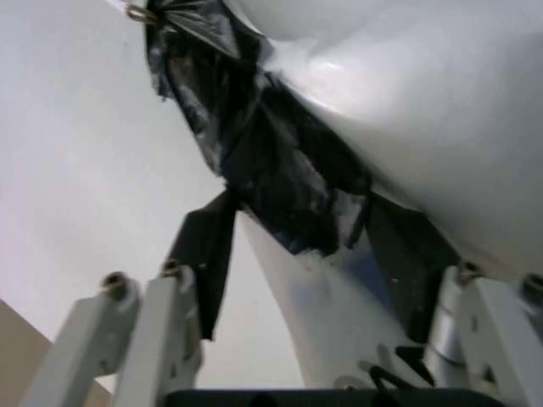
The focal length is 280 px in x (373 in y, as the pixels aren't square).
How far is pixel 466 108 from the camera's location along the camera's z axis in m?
0.085

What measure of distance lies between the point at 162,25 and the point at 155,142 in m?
0.079

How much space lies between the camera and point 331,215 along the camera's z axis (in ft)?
0.359

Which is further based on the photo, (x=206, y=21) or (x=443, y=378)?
(x=206, y=21)

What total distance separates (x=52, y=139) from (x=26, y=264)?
31.0 centimetres

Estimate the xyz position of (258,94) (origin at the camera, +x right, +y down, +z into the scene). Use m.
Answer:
(-0.004, -0.032, 0.105)

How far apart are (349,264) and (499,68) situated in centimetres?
7.8

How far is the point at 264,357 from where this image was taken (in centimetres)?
25.8

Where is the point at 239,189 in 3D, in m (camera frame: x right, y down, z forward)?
(-0.012, -0.005, 0.114)

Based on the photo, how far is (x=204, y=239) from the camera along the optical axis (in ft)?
0.295

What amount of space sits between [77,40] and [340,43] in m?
0.158

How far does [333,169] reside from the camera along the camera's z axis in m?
0.105

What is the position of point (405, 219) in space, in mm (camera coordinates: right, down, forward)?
(49, 4, 98)

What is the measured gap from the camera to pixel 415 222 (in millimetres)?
95

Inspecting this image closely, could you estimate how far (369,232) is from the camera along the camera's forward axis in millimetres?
109

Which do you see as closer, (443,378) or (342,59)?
(443,378)

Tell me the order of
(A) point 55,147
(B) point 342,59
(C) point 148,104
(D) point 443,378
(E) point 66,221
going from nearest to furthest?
1. (D) point 443,378
2. (B) point 342,59
3. (C) point 148,104
4. (A) point 55,147
5. (E) point 66,221

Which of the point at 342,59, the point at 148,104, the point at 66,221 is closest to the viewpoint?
the point at 342,59

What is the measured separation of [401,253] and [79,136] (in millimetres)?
231

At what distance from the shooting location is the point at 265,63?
10.2 centimetres

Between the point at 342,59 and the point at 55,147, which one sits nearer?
the point at 342,59

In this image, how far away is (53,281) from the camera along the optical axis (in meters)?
0.419

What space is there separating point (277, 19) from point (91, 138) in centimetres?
16.9
